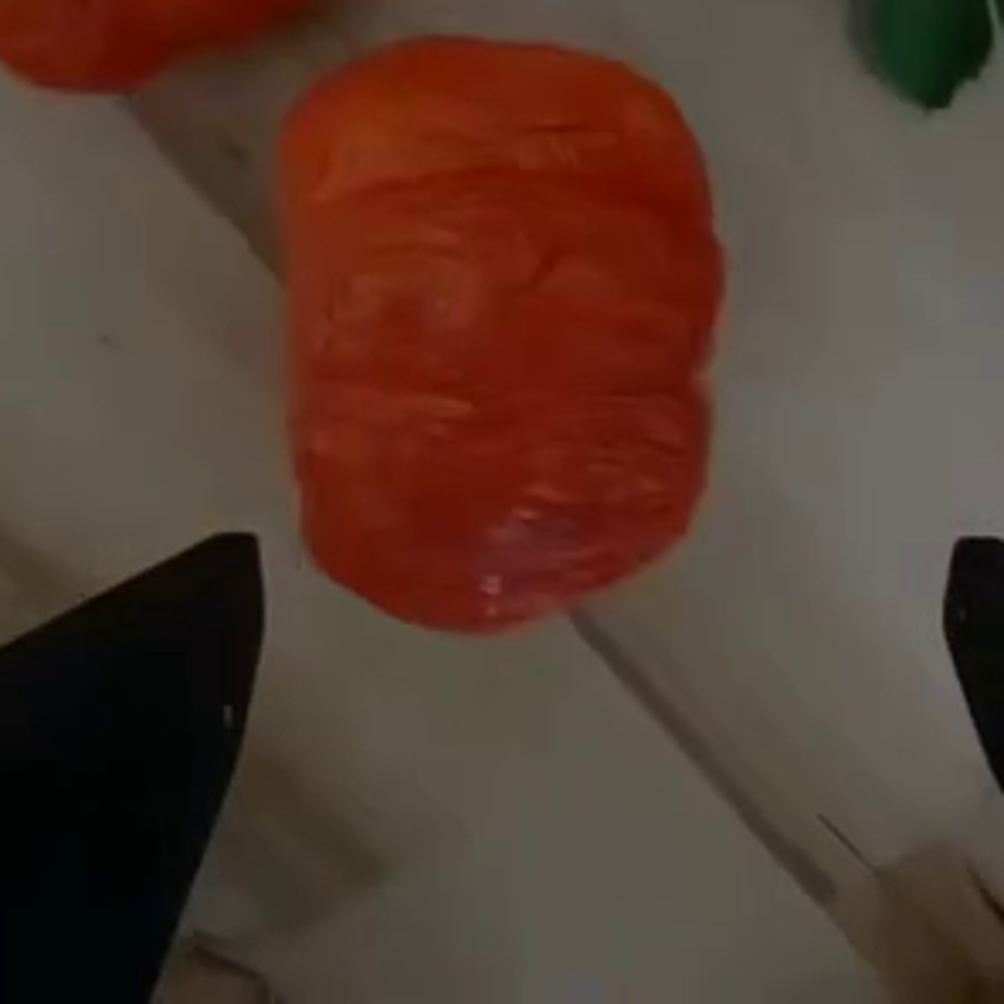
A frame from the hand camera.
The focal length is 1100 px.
estimated width of the ribbed orange-red toy tomato located at [493, 323]: 50 millimeters
viewer distance to the ribbed orange-red toy tomato located at [493, 323]: 121 millimeters
